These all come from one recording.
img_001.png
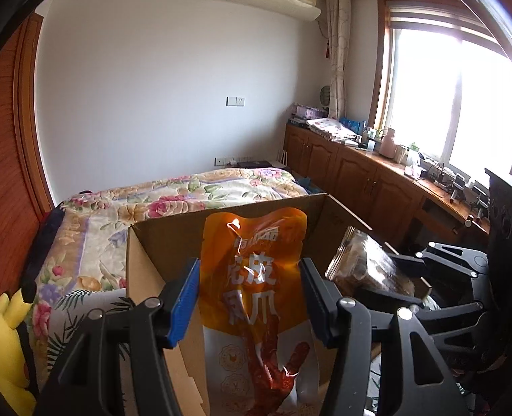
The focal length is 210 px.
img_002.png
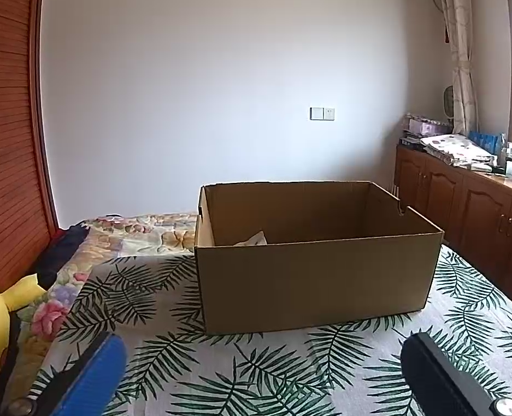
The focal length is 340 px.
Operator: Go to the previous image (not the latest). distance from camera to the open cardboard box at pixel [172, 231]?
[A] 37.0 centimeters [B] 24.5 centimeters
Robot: [B]
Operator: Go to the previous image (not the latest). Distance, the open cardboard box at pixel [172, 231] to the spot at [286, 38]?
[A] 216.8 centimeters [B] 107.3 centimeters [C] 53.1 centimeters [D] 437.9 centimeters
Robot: [A]
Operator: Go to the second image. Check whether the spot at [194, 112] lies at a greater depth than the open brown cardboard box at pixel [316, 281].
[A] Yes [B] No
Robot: [A]
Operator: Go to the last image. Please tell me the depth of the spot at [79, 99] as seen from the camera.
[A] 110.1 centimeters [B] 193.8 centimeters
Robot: [B]
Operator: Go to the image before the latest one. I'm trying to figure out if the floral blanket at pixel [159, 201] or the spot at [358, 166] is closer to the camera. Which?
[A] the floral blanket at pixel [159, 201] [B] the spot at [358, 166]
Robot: [A]
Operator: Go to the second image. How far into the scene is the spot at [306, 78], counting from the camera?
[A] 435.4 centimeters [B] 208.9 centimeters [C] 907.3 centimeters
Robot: [B]
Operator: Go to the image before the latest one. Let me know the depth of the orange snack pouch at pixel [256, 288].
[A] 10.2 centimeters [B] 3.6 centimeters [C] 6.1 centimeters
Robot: [A]
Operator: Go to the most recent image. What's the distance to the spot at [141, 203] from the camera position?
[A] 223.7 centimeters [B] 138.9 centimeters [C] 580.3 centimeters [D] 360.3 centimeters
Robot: [A]
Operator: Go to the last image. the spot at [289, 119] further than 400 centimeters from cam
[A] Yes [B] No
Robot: [B]
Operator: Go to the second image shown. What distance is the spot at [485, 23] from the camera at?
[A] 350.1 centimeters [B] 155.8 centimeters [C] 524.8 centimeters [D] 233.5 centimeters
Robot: [B]
